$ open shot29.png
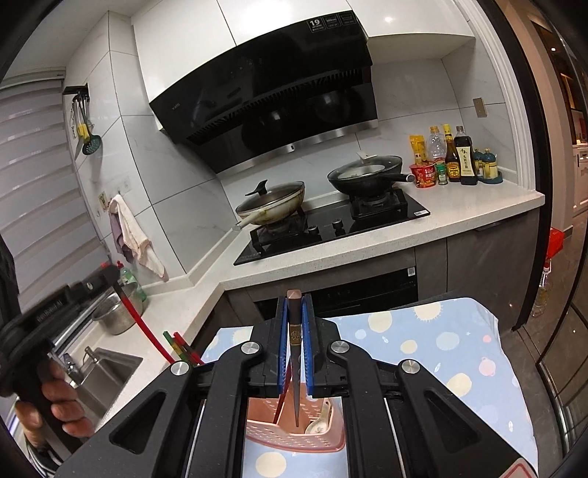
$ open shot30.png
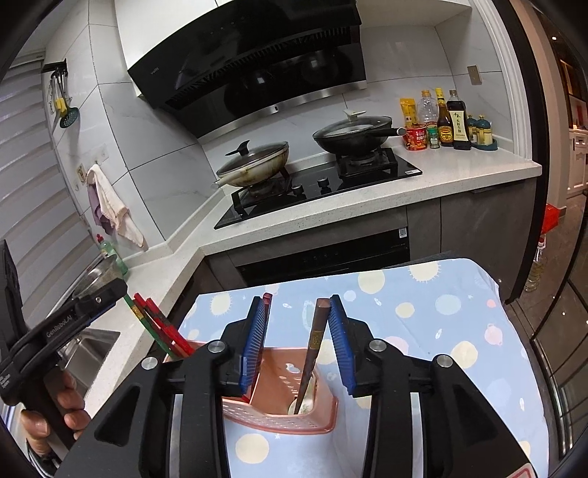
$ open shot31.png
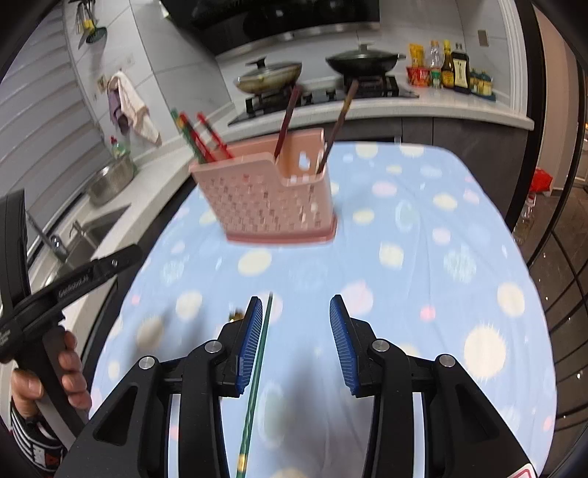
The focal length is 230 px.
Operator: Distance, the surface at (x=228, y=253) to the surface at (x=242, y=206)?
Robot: about 9.2 cm
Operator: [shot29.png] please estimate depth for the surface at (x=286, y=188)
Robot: about 92.1 cm
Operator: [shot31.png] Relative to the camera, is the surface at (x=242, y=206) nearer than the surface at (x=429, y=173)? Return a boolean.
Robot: true
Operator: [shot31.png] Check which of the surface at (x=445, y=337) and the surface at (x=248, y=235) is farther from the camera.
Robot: the surface at (x=248, y=235)
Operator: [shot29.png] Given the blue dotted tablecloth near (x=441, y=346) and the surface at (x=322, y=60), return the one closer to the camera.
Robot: the blue dotted tablecloth near (x=441, y=346)
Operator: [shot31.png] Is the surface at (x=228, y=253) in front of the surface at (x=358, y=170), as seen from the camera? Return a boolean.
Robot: true
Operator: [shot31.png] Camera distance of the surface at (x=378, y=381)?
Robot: about 6.2 cm
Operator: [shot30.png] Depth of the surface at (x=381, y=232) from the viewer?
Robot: about 65.7 cm
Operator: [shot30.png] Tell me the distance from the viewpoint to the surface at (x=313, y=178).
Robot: about 90.0 cm
